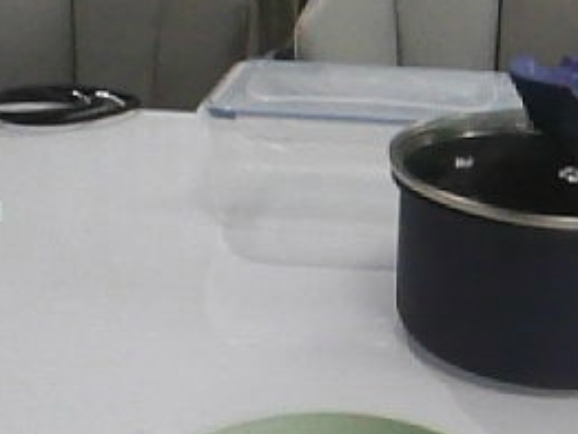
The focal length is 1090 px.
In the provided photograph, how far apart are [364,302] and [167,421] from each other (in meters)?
0.16

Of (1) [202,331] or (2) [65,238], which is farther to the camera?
(2) [65,238]

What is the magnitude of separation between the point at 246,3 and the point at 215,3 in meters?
0.04

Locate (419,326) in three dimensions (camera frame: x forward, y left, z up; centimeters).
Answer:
(55.4, -6.7, -5.6)

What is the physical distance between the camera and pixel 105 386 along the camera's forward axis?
1.728ft

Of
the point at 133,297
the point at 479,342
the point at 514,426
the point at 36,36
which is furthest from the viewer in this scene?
the point at 36,36

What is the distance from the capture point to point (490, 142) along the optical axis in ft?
1.81

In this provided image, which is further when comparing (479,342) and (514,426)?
(479,342)

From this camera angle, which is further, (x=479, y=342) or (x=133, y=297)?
(x=133, y=297)

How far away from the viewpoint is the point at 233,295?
2.037 feet

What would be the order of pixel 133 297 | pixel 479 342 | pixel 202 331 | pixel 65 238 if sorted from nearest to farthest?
pixel 479 342 → pixel 202 331 → pixel 133 297 → pixel 65 238

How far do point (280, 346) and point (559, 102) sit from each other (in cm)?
18.7

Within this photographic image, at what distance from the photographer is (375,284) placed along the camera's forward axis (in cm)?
63.4

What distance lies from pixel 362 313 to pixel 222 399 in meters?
0.12

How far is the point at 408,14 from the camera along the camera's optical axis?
1.34 m

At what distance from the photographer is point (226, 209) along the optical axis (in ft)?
2.45

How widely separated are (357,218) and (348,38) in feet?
1.99

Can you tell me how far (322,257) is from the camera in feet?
2.20

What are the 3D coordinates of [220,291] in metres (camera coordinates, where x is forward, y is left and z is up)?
(0.627, 0.039, -0.042)

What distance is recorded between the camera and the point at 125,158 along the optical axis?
2.769 feet

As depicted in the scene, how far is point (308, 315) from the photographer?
1.957 ft

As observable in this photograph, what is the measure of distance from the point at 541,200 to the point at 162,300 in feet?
0.75

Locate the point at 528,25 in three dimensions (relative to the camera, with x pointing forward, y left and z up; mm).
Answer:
(1342, -296, 238)
